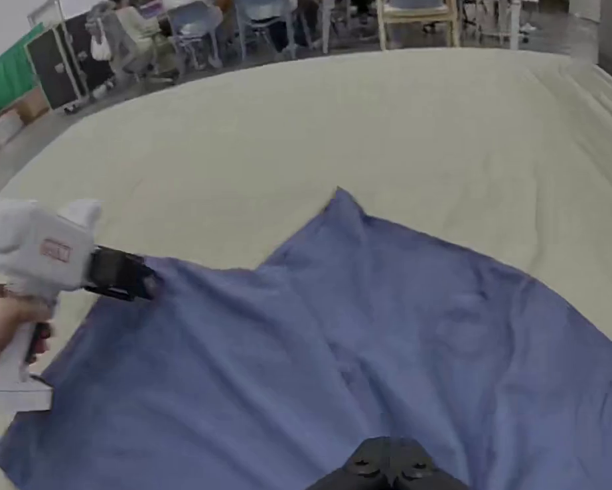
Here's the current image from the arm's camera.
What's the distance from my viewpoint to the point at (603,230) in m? around 0.338 m
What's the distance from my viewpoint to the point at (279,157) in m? around 0.611 m
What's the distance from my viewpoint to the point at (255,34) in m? around 3.295 m
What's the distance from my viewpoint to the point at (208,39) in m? around 3.405 m
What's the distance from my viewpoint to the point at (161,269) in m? around 0.463 m
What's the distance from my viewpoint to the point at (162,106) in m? around 1.108 m
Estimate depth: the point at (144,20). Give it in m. around 3.304 m
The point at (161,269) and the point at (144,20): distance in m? around 3.985 m
